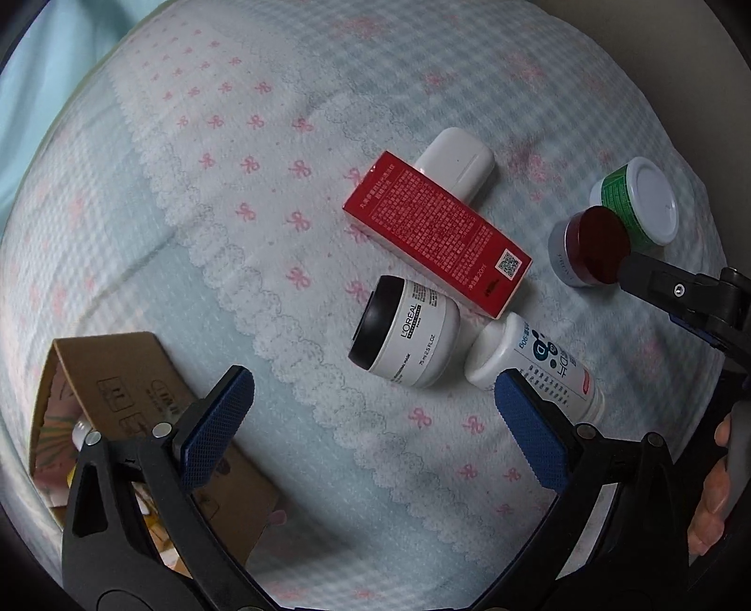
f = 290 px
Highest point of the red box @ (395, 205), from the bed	3.8 centimetres
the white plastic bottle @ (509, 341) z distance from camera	14.0 centimetres
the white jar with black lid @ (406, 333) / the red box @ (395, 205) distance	6.5 centimetres
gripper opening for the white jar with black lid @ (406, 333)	4.7 centimetres
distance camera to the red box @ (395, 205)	14.5 centimetres
